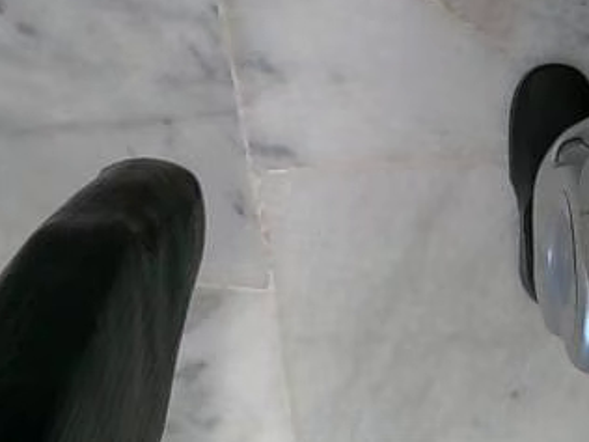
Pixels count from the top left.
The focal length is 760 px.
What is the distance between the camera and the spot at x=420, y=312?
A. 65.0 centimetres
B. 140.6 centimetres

A

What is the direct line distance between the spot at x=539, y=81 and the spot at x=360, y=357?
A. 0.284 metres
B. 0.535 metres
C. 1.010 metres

A

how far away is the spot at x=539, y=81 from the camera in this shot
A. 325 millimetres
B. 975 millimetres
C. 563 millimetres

C

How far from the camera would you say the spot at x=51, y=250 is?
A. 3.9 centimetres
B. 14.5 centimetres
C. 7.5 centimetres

C

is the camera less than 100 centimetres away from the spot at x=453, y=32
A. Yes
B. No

A

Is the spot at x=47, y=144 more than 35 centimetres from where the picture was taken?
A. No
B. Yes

B

